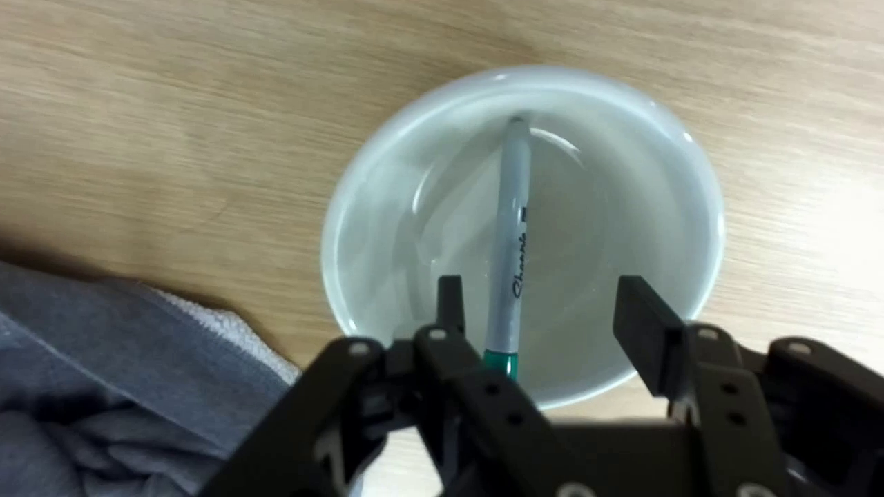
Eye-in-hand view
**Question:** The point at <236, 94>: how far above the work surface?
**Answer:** 0.0 cm.

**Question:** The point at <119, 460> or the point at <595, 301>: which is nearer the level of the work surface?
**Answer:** The point at <595, 301>.

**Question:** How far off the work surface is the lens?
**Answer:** 19.8 cm.

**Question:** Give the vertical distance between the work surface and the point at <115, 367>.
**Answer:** 4.0 cm.

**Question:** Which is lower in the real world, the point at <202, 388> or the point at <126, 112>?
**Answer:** The point at <126, 112>.

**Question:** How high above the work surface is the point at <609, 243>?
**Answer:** 1.9 cm.

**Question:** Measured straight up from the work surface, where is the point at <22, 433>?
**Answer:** 4.1 cm.

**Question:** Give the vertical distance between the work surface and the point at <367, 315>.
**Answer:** 5.7 cm.

